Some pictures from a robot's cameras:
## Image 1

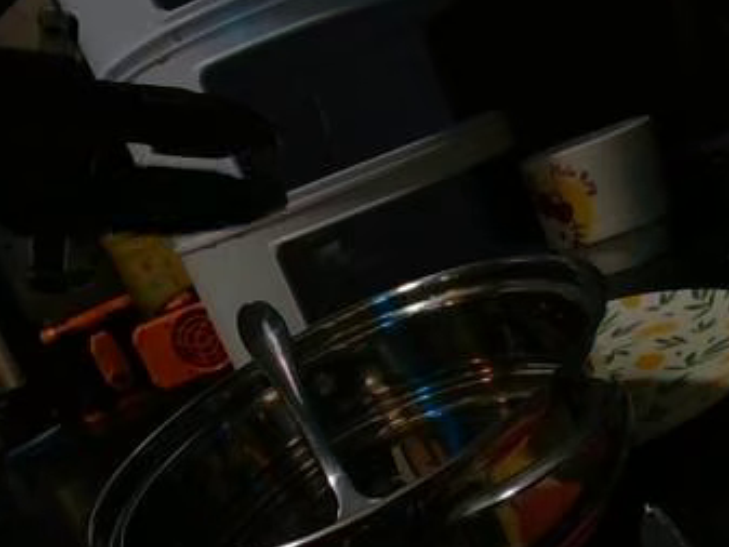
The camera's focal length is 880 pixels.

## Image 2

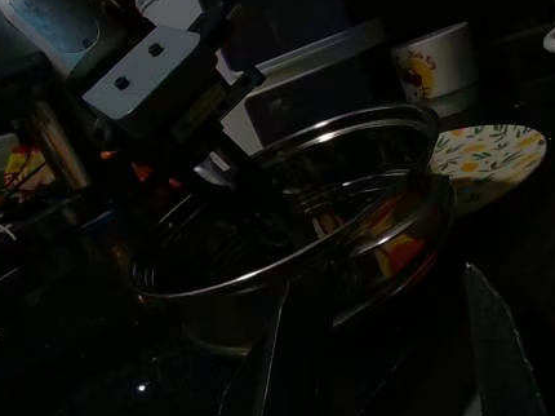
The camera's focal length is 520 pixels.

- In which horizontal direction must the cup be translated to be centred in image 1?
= left
